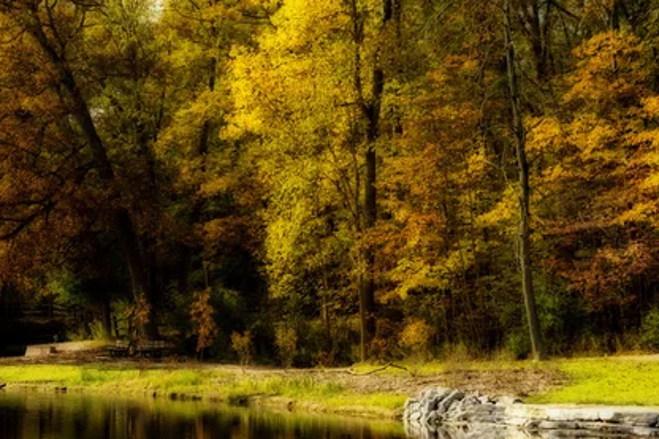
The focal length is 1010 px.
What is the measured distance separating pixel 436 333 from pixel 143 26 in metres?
16.7

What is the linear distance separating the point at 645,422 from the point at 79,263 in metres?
24.8

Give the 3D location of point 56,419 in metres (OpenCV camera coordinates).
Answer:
(-5.04, 3.68, 18.50)

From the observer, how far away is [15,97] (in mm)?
32388

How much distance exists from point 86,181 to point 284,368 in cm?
1138

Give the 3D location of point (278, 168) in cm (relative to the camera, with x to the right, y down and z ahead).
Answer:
(-146, -144, 2860)

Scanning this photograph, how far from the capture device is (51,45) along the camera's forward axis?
32547mm

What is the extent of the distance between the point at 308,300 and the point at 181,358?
4443 mm

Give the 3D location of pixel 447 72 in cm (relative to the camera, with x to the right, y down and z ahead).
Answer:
(329, -411, 2817)

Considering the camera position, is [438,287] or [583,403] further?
[438,287]

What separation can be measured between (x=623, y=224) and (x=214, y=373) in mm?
10934

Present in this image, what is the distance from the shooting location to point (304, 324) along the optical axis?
31252 mm

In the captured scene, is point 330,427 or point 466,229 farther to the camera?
point 466,229

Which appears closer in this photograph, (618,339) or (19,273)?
(618,339)

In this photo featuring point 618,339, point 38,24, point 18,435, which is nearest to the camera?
point 18,435

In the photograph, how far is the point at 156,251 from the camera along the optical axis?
123 ft

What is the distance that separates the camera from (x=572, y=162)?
2722cm

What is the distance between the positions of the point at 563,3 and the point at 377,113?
1128 cm

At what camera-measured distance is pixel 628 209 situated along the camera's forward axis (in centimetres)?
2583

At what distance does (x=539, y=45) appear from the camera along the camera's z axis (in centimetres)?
3262

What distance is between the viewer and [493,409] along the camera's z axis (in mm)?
17849

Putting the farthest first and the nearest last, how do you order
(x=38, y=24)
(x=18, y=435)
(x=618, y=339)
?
(x=38, y=24) → (x=618, y=339) → (x=18, y=435)

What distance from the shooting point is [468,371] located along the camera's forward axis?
21.0 metres
